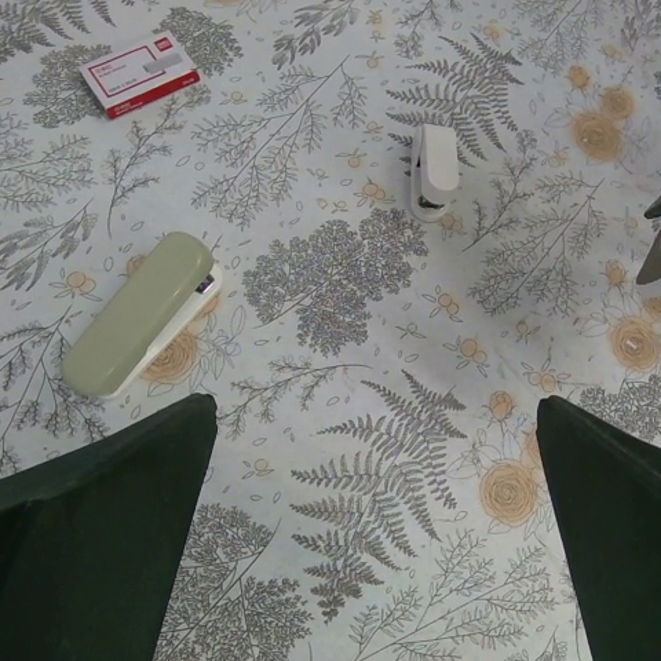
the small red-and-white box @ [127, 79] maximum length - 7 centimetres.
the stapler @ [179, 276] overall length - 10 centimetres.
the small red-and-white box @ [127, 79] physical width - 4 centimetres.
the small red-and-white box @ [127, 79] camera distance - 36 centimetres.
